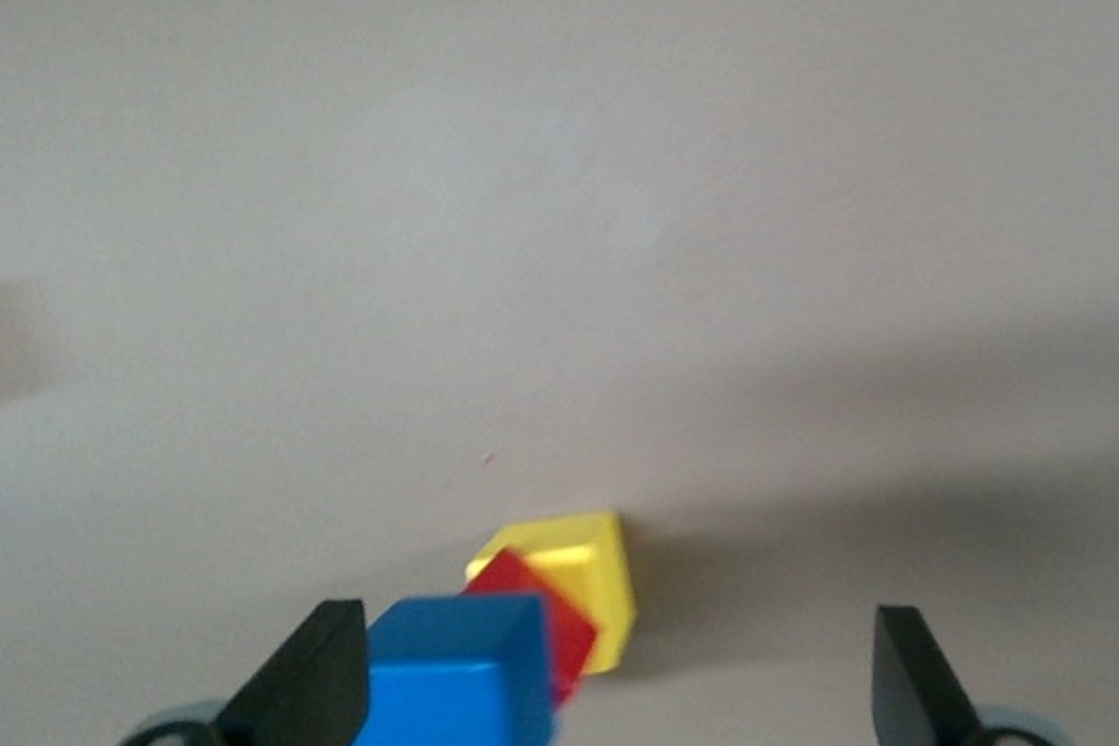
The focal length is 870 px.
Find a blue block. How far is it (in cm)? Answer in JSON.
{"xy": [454, 735], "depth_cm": 21.9}
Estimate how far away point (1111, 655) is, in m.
0.356
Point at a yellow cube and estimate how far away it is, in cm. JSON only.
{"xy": [575, 550], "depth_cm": 32.1}
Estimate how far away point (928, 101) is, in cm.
34.8
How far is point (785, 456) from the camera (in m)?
0.362
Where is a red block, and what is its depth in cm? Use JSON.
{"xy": [505, 577], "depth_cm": 30.0}
